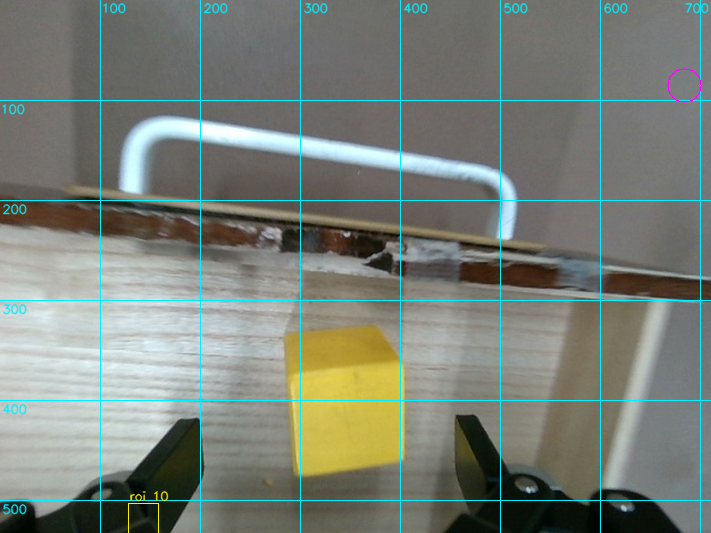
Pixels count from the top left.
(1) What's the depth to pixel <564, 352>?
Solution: 24.3 cm.
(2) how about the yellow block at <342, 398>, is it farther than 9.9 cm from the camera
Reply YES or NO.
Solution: YES.
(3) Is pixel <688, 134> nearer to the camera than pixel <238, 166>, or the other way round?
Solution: Pixel <238, 166>.
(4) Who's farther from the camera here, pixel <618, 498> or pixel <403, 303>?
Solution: Pixel <403, 303>.
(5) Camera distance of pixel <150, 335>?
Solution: 20.7 cm.
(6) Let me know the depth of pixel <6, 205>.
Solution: 12.5 cm.
